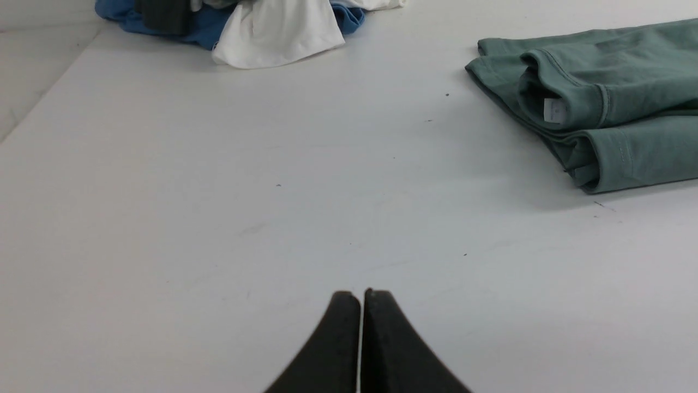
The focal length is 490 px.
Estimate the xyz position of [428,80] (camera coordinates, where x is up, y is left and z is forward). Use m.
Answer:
(0.121, -0.077, 0.488)

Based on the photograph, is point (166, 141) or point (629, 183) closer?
point (629, 183)

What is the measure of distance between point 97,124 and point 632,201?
0.464 metres

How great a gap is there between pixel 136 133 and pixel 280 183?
0.172m

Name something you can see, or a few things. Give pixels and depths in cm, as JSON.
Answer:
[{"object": "small white tag", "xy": [554, 111], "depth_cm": 36.4}]

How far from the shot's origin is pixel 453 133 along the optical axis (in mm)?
413

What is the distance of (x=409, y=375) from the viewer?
78 mm

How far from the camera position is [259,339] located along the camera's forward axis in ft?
0.900

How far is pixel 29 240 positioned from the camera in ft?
1.161

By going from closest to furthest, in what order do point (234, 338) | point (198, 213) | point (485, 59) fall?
point (234, 338), point (198, 213), point (485, 59)

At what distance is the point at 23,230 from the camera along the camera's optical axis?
36.3 cm

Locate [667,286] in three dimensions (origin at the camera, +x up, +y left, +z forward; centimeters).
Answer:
(-4.7, -17.8, 27.8)

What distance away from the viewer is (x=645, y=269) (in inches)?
11.32

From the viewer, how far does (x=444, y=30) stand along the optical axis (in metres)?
0.575

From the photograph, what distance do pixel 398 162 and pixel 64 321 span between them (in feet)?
0.821

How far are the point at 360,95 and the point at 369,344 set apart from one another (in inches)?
16.09

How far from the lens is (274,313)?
28.7 cm

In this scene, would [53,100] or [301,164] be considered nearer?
[301,164]
